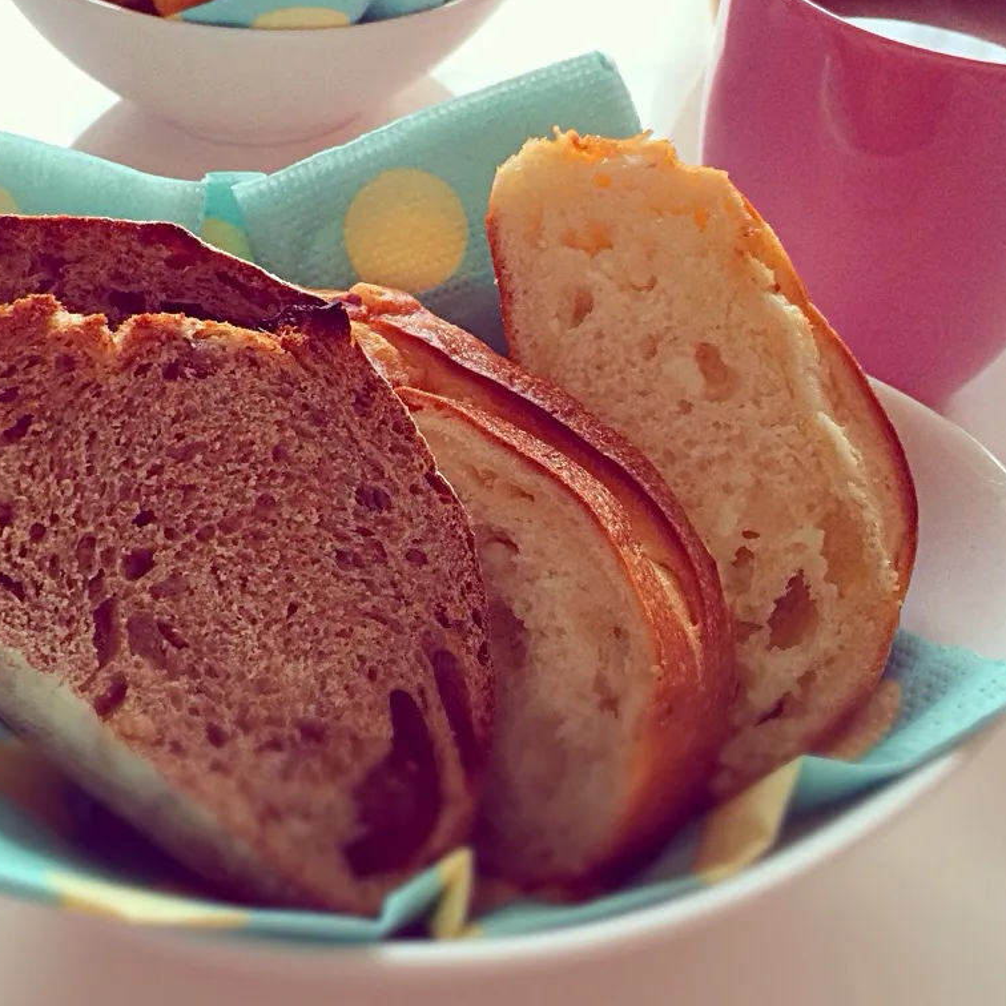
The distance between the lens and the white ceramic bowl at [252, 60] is 18.1 inches.
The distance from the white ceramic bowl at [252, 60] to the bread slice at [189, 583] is 7.1 inches.
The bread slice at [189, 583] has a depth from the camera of 12.4 inches.
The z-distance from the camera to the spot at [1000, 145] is 14.7 inches.
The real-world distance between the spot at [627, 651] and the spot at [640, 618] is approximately 0.3 inches.
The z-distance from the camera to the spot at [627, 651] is 12.3 inches.
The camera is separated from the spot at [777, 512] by 13.5 inches.
